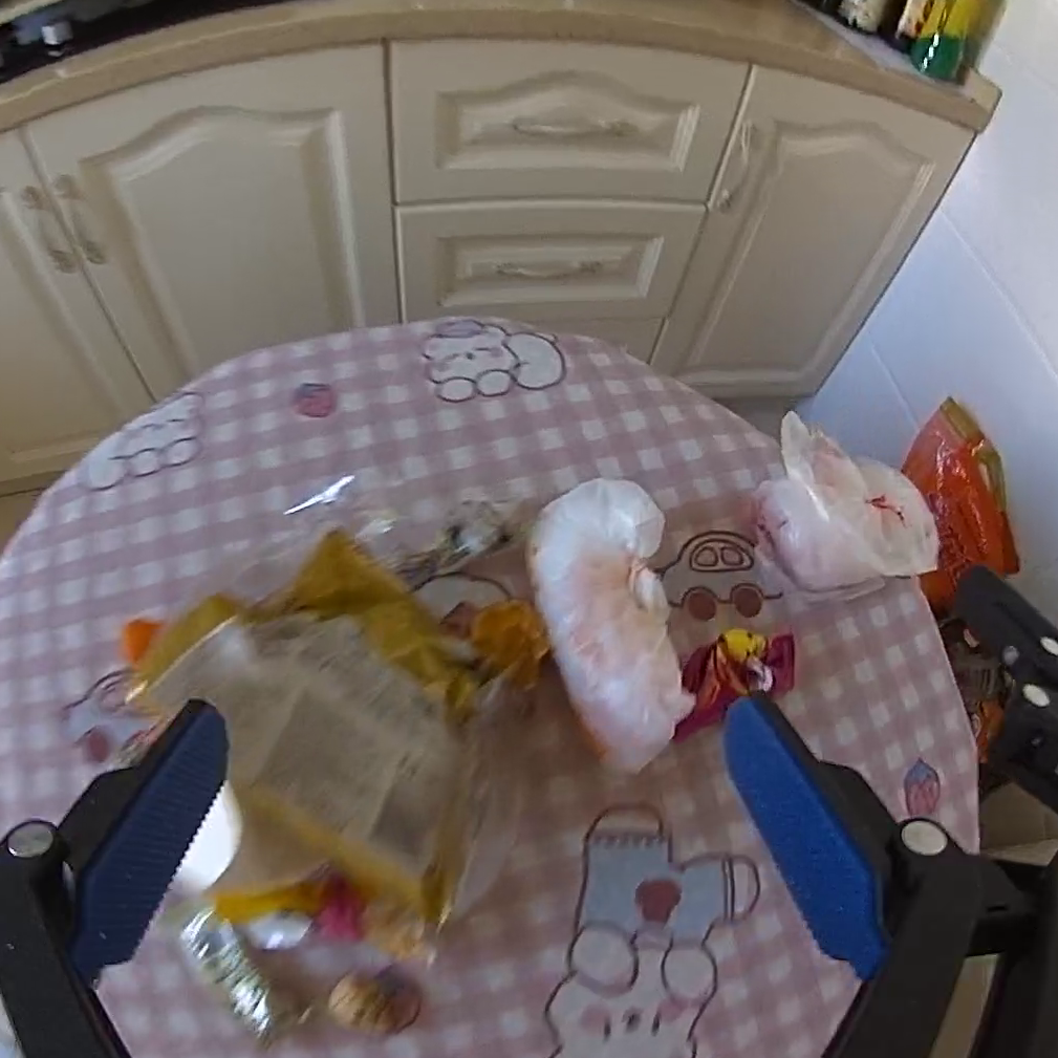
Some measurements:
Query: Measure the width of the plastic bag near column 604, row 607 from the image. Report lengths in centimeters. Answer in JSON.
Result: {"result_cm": 4.8}
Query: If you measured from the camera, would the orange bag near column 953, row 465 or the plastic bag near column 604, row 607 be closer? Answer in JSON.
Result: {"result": "plastic bag"}
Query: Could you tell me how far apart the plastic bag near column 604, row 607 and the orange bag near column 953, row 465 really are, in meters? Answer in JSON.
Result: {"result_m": 0.812}
